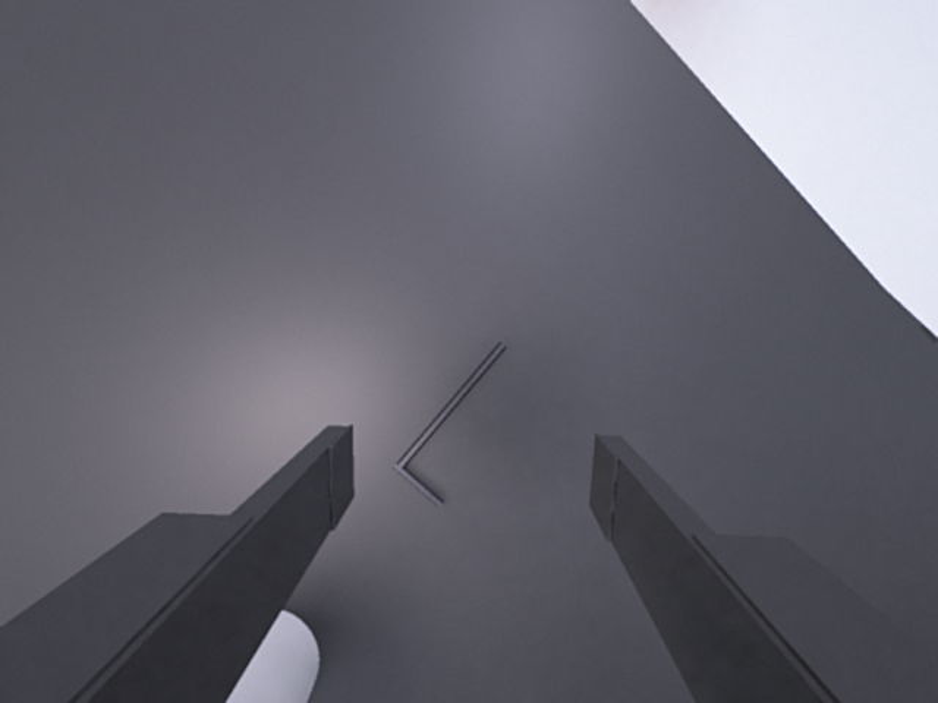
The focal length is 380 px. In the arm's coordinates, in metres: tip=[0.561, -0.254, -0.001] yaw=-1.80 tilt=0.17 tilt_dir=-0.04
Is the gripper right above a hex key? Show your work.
Hex key: pixel (438, 422)
Going straight down, the gripper lands at: (477, 426)
Error right in the image ≈ -0.018 m
Error up in the image ≈ 0.002 m
Image right, in the arm's axes = (cos(yaw), sin(yaw)) = (cos(-1.80), sin(-1.80)) = (-0.227, -0.974)
Image up, in the arm's axes = (-sin(yaw), cos(yaw)) = (0.974, -0.227)
Move = error right × image right + error up × image up = -0.018 × (-0.227, -0.974) + 0.002 × (0.974, -0.227) = (0.006, 0.017) m
Target = tip + move = (0.561, -0.254) + (0.006, 0.017) = (0.567, -0.237) m
Length of the move = √(0.006² + 0.017²) = 0.018 m
Lined up (within 0.02 m)? 0.018 < 0.02, so yes
